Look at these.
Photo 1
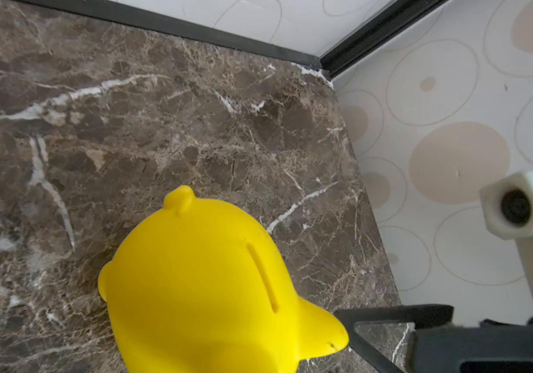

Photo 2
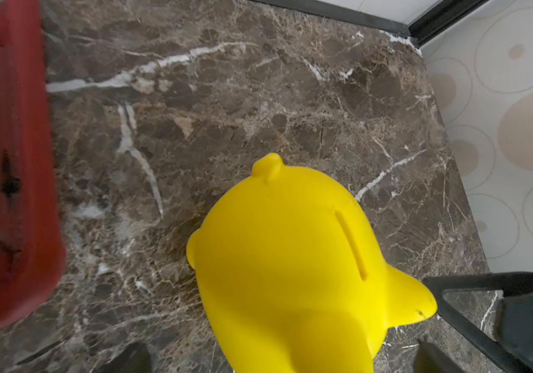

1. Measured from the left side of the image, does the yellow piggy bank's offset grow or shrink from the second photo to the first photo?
shrink
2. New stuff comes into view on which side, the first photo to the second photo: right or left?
left
